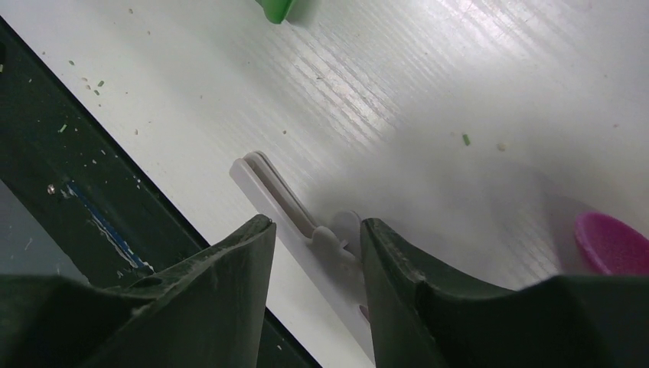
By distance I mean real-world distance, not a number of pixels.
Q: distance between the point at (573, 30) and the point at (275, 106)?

~4.8 in

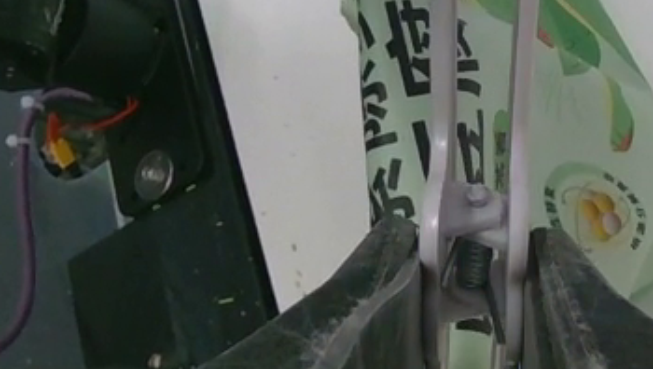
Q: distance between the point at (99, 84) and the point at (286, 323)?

~16.9 in

